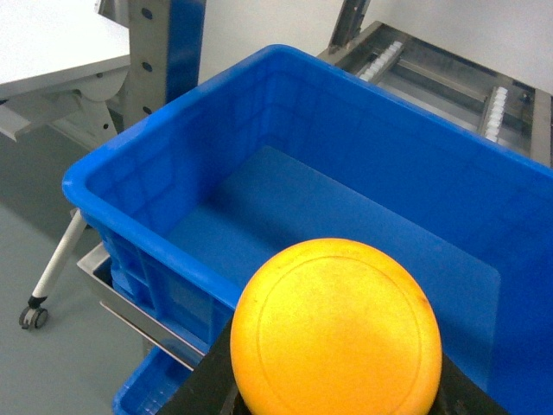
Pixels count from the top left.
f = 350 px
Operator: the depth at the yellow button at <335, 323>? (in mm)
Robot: 65 mm
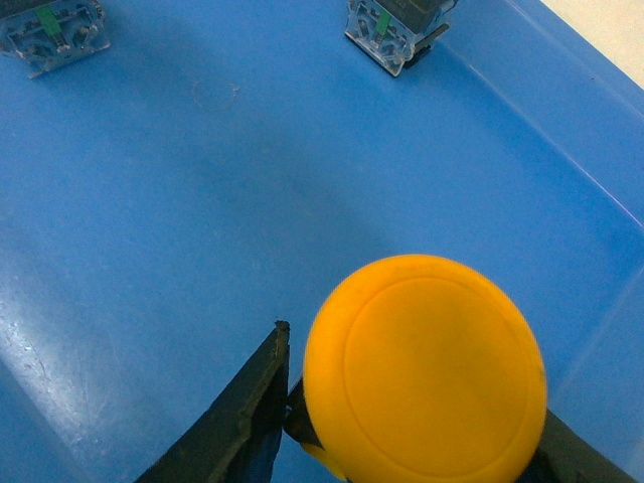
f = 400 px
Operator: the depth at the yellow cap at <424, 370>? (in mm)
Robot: 65 mm
